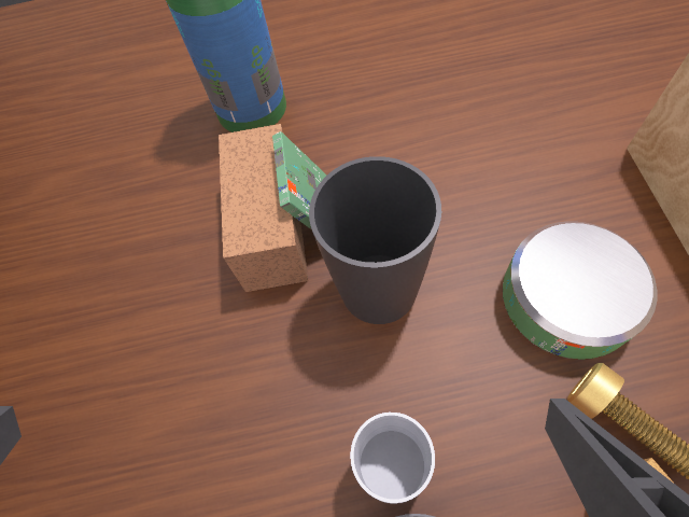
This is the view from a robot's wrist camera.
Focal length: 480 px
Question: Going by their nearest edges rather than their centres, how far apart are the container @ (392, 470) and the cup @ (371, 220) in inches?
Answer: 2.5 in.

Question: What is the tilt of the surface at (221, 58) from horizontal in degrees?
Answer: 90°.

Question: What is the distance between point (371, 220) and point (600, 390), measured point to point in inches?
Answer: 6.5 in.

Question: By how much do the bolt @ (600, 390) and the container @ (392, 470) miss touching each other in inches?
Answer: 3.5 in.

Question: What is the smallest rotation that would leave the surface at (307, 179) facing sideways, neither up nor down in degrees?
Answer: 25°.

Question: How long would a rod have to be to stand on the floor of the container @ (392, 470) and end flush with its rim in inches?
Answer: 2.0 in.

